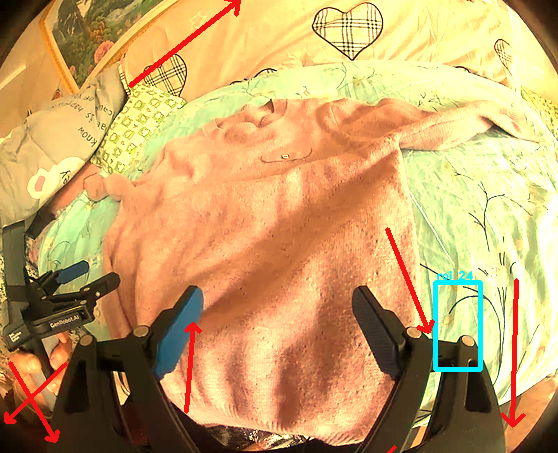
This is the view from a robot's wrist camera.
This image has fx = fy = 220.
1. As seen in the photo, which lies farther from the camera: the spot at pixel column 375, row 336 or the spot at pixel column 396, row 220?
the spot at pixel column 396, row 220
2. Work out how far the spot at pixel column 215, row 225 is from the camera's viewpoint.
244 millimetres
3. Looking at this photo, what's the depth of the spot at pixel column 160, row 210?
281 millimetres
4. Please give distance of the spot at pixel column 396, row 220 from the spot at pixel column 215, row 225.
190 millimetres
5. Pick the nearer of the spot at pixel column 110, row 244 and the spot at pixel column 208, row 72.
the spot at pixel column 110, row 244
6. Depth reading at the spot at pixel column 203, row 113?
502 millimetres
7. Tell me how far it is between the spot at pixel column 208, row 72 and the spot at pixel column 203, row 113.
172 millimetres
